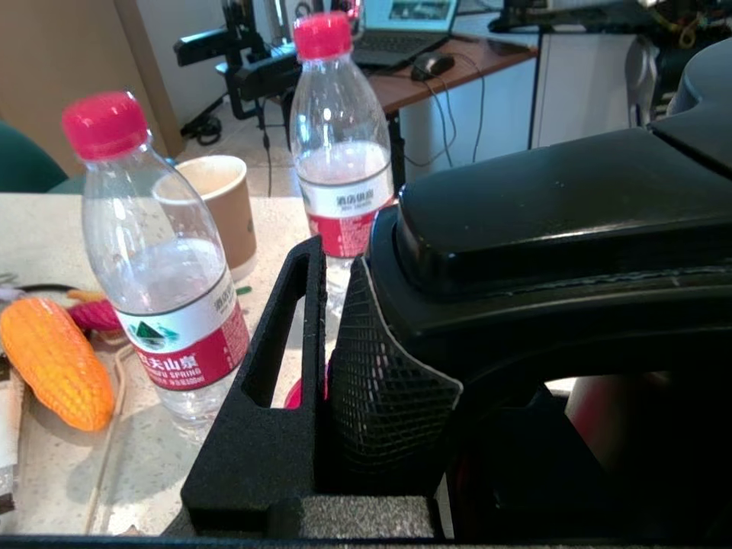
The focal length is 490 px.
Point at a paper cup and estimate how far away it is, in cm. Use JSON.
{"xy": [213, 174], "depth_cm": 43.1}
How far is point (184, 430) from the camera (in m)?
0.303
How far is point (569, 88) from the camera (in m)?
1.455
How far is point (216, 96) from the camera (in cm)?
325.1
